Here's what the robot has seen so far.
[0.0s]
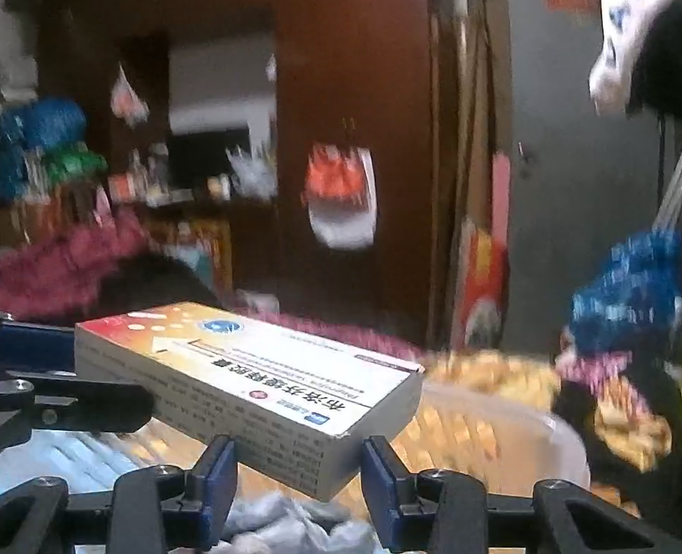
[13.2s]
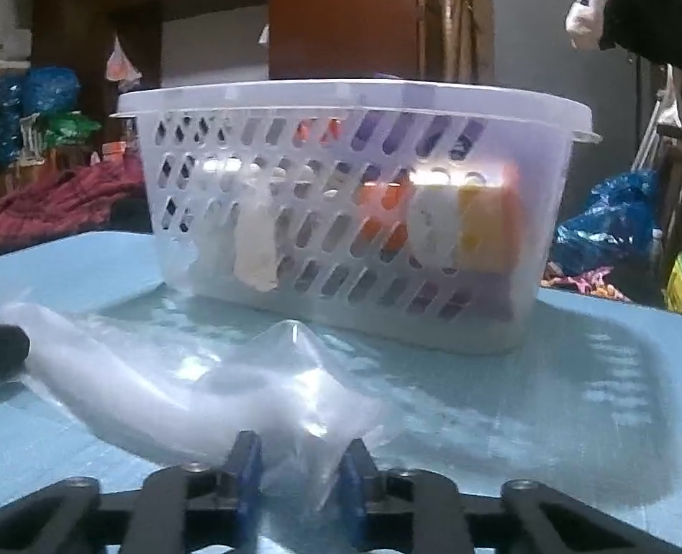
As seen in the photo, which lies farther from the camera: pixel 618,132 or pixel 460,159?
Pixel 618,132.

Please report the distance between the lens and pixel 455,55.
2.58 metres.

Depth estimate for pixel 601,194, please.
1.58 metres.

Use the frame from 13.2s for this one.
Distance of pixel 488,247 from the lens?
0.24 metres.

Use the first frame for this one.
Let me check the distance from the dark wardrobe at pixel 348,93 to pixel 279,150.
0.44 metres.

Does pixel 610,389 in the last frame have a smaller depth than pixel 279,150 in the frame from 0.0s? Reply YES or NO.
YES.

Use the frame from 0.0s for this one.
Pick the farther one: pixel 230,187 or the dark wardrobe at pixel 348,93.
Pixel 230,187.

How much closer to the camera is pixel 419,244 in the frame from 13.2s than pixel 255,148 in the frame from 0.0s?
2.76 metres.

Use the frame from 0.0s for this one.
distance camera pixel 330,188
2.42 metres.

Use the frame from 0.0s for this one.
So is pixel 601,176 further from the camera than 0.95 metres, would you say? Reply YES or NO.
YES.

